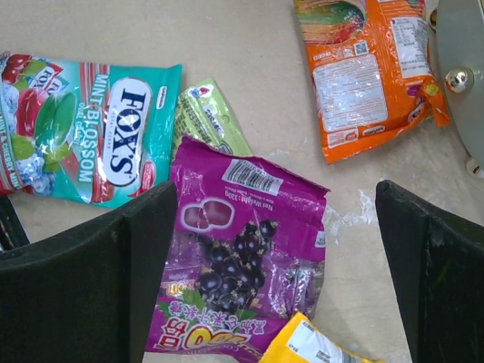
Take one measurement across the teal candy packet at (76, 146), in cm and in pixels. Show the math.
Physical span ~ 12.1 cm
Edge pixels: (73, 200), (82, 63)
Apparent span = sqrt((82 - 73)**2 + (200 - 63)**2) = 137 px
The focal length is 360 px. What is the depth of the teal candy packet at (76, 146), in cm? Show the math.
Distance = focal length * physical span / apparent span = 360 * 12.1 / 137 = 31.8 cm
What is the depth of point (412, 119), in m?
0.33
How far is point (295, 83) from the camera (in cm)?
35.1
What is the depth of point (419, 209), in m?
0.11
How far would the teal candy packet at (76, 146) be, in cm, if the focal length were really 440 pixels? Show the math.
Distance = focal length * physical span / apparent span = 440 * 12.1 / 137 = 38.9 cm
